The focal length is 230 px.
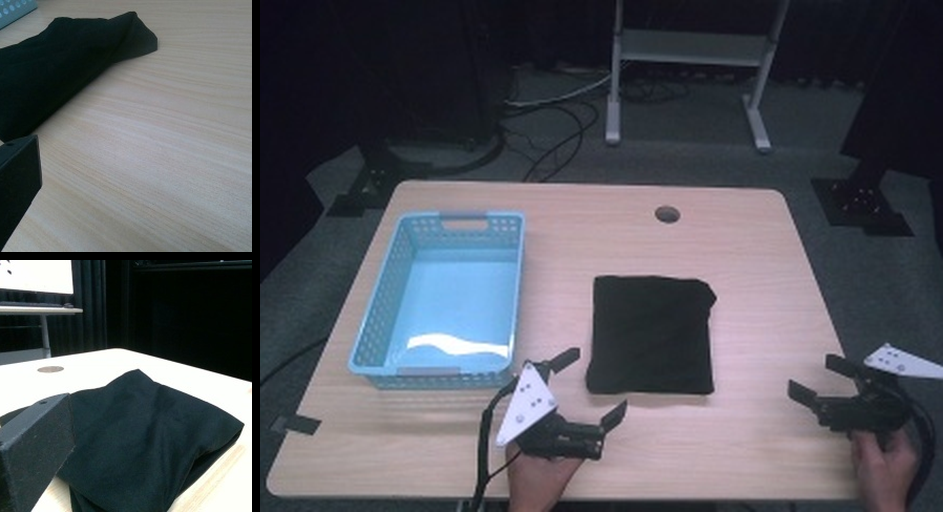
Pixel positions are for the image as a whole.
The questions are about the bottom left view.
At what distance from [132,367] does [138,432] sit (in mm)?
307

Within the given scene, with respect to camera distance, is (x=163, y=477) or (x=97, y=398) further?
(x=97, y=398)

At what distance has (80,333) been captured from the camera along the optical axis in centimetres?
252.8

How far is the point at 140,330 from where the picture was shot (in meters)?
1.705

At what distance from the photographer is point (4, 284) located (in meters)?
1.982

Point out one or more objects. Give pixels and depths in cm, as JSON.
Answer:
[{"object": "cloth", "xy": [149, 438], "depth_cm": 20.2}]

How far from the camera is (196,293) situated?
1.289 meters

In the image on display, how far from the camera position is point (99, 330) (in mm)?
2607

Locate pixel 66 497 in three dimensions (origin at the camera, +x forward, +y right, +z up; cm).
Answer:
(17.7, -4.3, -8.3)

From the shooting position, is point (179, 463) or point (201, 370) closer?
point (179, 463)

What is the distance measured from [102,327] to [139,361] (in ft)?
7.037

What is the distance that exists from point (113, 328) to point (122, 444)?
7.931 feet

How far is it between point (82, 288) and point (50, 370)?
84.89 inches

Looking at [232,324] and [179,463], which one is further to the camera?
[232,324]

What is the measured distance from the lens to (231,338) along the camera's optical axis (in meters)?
1.185

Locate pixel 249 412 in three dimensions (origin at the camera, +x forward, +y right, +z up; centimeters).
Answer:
(30.2, 17.5, -3.8)

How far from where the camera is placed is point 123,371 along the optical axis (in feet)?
1.568

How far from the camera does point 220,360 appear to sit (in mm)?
1271
